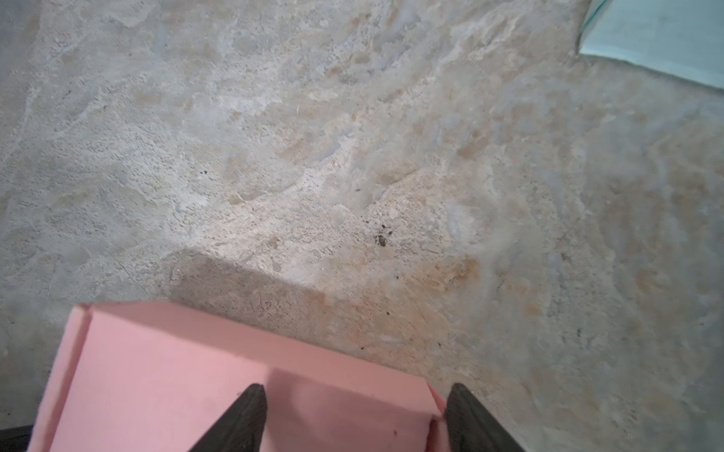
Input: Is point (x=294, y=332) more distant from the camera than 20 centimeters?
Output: no
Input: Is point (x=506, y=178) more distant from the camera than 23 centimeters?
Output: no
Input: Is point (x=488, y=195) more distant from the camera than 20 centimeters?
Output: no
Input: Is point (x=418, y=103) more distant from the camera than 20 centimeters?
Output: no
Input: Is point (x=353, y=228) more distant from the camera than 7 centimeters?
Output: yes
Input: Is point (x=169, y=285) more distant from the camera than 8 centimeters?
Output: yes
